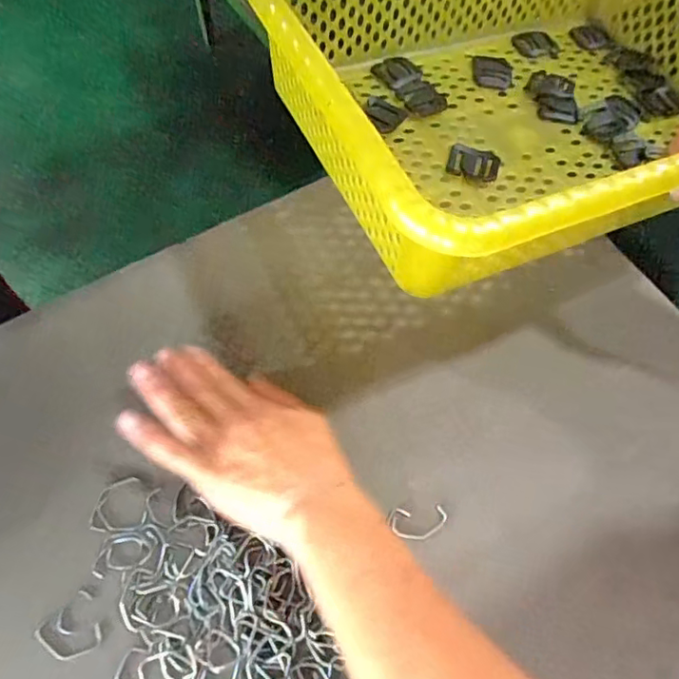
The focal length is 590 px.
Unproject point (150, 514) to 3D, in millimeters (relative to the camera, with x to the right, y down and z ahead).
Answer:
(-118, 109, 368)

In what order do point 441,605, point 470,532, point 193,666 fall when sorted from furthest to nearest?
point 470,532 → point 193,666 → point 441,605

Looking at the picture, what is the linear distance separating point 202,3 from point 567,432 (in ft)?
4.32

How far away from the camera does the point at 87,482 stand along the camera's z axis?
1.233 ft

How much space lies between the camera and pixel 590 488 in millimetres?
389

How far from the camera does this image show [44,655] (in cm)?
33.3

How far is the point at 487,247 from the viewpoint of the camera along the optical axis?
10.53 inches

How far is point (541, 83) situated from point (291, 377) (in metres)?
0.30

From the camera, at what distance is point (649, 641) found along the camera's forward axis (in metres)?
0.35

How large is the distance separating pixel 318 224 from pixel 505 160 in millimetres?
146

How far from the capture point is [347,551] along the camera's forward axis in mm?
284

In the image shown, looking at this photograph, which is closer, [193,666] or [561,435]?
[193,666]

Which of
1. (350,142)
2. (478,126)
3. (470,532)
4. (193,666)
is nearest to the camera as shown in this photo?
(350,142)

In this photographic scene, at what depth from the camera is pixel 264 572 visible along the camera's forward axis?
351 millimetres

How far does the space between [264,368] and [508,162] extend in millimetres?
223

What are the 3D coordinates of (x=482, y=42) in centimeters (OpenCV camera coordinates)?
(11.5, -23.9, 47.4)

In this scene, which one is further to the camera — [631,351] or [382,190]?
[631,351]

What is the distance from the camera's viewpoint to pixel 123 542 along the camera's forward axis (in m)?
0.36

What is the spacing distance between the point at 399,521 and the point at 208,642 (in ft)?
0.43

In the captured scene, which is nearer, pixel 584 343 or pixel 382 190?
pixel 382 190

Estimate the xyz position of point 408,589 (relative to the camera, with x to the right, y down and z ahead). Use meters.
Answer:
(0.031, 0.112, 0.264)

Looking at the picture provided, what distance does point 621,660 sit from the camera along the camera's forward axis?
341 mm

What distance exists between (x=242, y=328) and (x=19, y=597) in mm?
215
